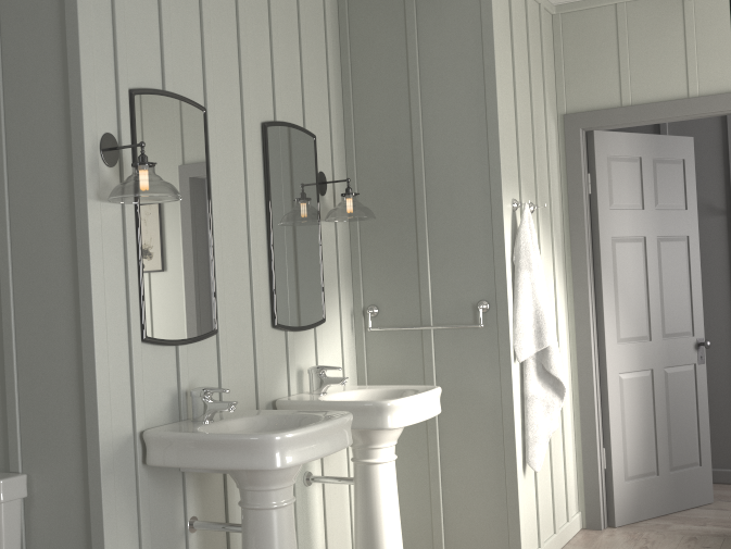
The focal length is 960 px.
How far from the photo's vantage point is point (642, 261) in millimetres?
5259

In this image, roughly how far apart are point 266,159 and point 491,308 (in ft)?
3.90

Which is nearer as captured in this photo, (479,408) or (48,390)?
(48,390)

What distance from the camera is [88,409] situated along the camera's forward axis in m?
2.96

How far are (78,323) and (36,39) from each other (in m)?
0.92

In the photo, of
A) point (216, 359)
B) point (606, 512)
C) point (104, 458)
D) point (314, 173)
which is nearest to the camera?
point (104, 458)

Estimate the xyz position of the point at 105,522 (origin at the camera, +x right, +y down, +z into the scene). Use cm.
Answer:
(-80, 76, 295)

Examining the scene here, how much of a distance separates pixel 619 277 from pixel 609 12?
139cm

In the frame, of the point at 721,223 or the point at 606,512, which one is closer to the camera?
the point at 606,512

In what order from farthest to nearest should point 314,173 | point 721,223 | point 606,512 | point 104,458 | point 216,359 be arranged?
point 721,223 > point 606,512 > point 314,173 > point 216,359 > point 104,458

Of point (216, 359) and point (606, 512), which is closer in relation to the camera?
point (216, 359)

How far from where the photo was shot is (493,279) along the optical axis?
424 centimetres

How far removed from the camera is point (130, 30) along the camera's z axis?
320 cm

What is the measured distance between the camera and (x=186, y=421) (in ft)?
10.8

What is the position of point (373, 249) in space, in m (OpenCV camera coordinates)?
(0.04, -0.12, 4.50)

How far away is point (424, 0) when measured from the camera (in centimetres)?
437

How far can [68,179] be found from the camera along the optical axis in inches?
118

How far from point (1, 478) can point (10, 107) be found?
1.19m

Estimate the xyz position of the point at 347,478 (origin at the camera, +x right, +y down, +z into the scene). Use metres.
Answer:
(-0.08, 0.85, 3.97)

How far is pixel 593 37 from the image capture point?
199 inches

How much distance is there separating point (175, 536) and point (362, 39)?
8.01ft

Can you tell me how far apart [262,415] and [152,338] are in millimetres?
506

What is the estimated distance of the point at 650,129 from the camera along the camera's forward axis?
20.3 ft
